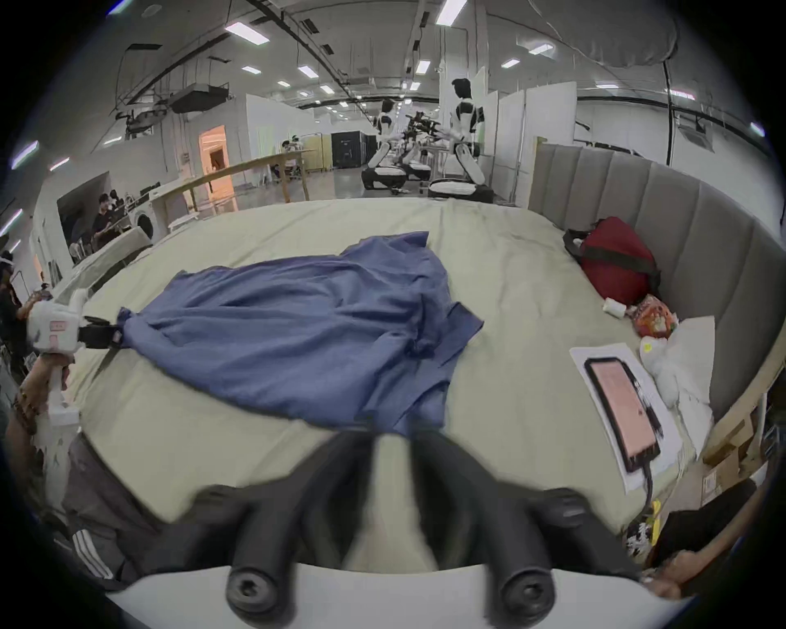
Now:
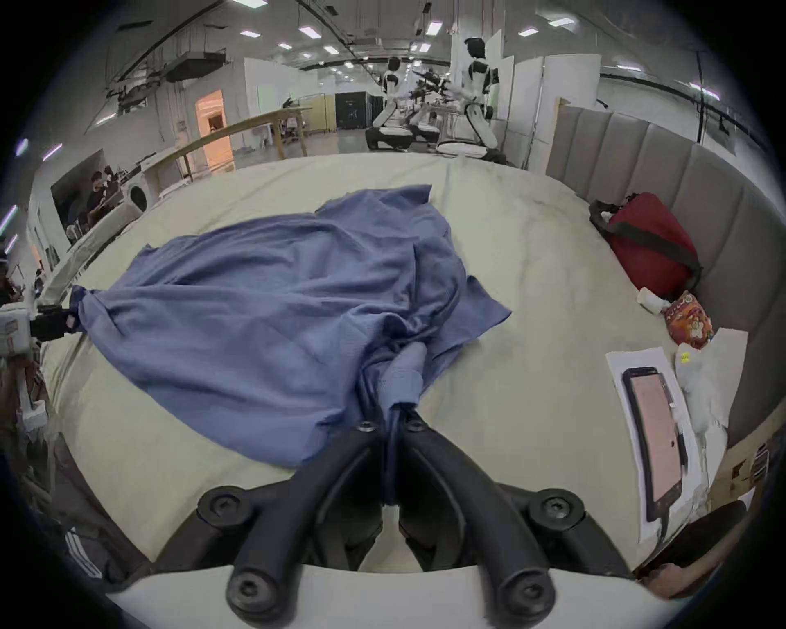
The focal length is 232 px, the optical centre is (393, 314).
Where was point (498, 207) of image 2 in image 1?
[483, 245]
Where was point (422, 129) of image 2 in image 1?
[415, 168]
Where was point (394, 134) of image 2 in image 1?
[388, 174]
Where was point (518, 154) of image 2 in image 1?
[505, 187]
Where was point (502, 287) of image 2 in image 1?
[484, 307]
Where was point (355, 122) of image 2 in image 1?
[350, 161]
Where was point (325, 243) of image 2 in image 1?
[352, 279]
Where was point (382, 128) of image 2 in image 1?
[377, 168]
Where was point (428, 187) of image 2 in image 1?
[425, 233]
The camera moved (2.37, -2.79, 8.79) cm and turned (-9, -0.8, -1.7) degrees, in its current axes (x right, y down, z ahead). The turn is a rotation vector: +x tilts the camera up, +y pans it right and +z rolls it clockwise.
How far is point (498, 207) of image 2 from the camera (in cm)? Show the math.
Match in image 1: (483, 245)
Lens distortion: too large to triangulate
Depth ≈ 39.0 cm
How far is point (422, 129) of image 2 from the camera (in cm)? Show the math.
Match in image 1: (415, 168)
Lens distortion: too large to triangulate
Depth ≈ 334.4 cm
